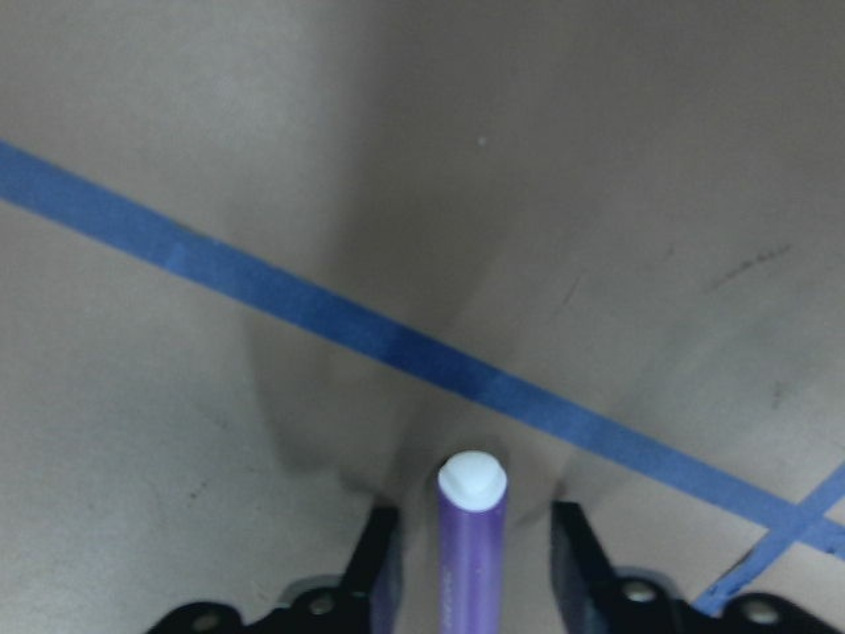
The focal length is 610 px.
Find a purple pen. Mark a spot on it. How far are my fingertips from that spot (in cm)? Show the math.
Where the fingertips would meet: at (473, 539), depth ≈ 16.0 cm
Purple pen: at (470, 478), depth ≈ 13.5 cm
Ahead = object depth - fingertip depth = 13.5 - 16.0 = -2.5 cm
Right of the fingertips ≈ -0.3 cm
Down from the fingertips ≈ -2.2 cm
Total distance = √(ahead² + right² + down²) = √((-2.5)² + (-0.3)² + (-2.2)²) = 3.3 cm
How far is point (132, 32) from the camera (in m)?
0.09
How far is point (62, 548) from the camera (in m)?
0.14
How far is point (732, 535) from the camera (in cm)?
16.7
